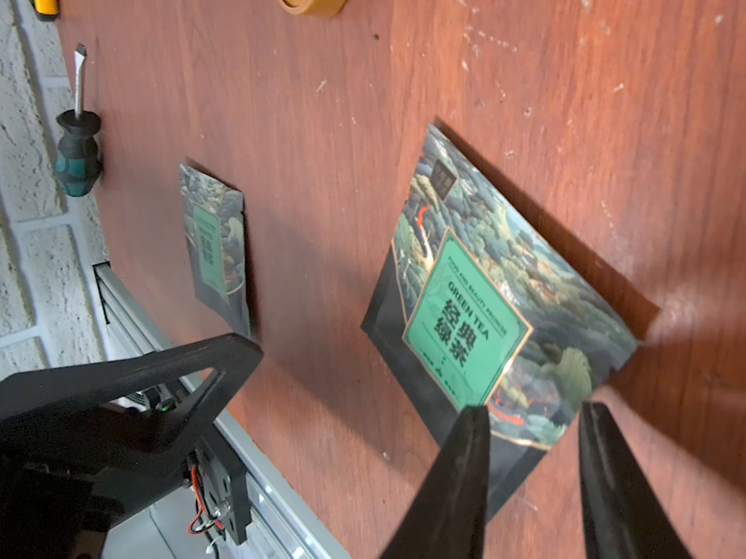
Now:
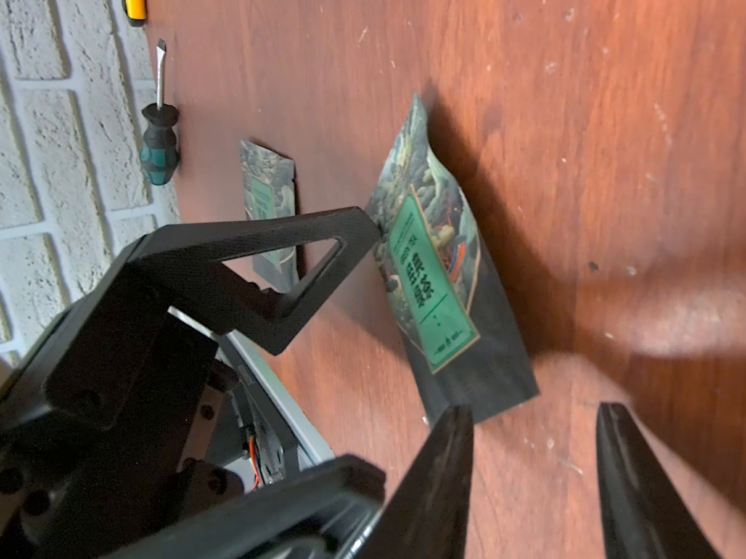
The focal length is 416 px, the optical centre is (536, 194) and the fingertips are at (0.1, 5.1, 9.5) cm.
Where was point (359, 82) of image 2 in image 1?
[317, 130]
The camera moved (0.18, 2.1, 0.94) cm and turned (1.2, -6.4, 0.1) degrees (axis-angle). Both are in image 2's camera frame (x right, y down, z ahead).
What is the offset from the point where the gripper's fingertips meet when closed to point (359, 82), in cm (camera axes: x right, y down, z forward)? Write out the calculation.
Same point in image 1: (317, 130)
Lens distortion: small
With the camera's turn undone = (317, 130) rotated by (-1.2, 6.4, -0.1) degrees = (374, 142)
Disparity in y = 142 − 82 = 60 px
Pixels from centre = 142 − 194 = -52 px
Depth = (focal length × move down − pixels from centre × move ahead) ÷ disparity = (416 × 2.1 − (-52) × 0.94) ÷ 60 = (873.6 − (-48.88)) ÷ 60 = 922.48 ÷ 60 = 15.4 cm
Right of the camera ≈ -6.5 cm
Down from the camera ≈ -3.8 cm
Offset = (right, down, depth) − fingertips = (-6.5, -3.8, 15.4) − (0.1, 5.1, 9.5) = (-6.6, -8.9, 5.9) cm
Between the fingers? no
